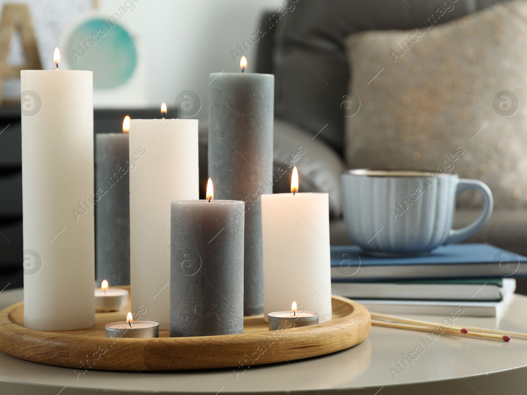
I'd like the distance from the camera to the dark blue book.
(A) 4.8 feet
(B) 7.9 feet
(C) 3.0 feet
C
Work out how far the round wooden tray is from the camera's viewpoint.
(A) 1.4 feet
(B) 2.2 feet
(C) 0.9 feet
(D) 3.4 feet
B
The white pillar candle at 58,199 or the beige throw pillow at 465,99: which one is farther away from the camera?
(A) the white pillar candle
(B) the beige throw pillow
B
Pick the farther one: pixel 314,2 or the wooden matchstick at 466,328.
(A) the wooden matchstick at 466,328
(B) pixel 314,2
B
